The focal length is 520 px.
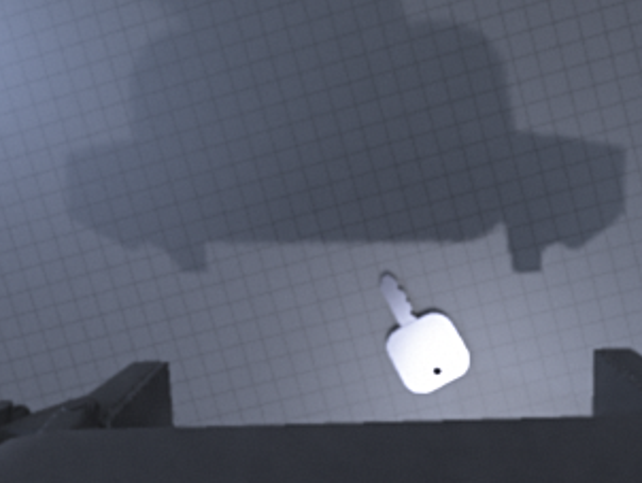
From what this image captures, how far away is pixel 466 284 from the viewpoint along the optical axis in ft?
0.597

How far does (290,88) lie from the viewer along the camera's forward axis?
0.595ft

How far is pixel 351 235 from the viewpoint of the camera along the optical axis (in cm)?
18.6

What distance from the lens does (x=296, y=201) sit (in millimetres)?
187

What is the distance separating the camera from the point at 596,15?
0.162 meters

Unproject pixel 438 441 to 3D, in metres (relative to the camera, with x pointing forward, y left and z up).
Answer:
(0.059, -0.014, -0.023)

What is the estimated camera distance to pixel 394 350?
0.611ft

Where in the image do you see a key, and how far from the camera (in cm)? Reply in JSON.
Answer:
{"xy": [421, 343], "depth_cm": 18.4}

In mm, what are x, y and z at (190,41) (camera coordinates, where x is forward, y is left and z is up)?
(184, 45, 71)

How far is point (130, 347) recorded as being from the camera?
0.670ft

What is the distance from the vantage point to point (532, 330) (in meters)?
0.181
